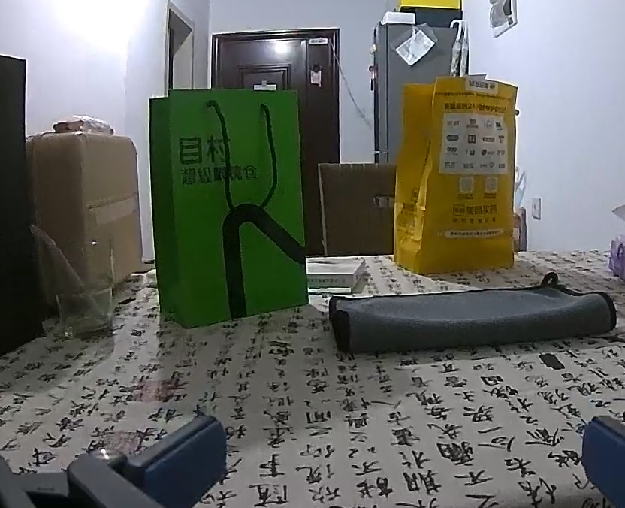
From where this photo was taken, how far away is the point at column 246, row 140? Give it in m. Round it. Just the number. 0.66
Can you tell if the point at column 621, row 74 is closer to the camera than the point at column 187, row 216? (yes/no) no
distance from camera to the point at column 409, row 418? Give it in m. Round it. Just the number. 0.39
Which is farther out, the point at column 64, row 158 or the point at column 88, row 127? point at column 88, row 127
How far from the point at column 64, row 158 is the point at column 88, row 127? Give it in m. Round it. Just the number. 0.12
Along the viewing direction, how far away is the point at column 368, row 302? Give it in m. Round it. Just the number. 0.68
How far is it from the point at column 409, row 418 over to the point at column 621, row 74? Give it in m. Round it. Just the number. 1.52
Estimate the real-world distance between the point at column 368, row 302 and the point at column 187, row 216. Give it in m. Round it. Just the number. 0.24
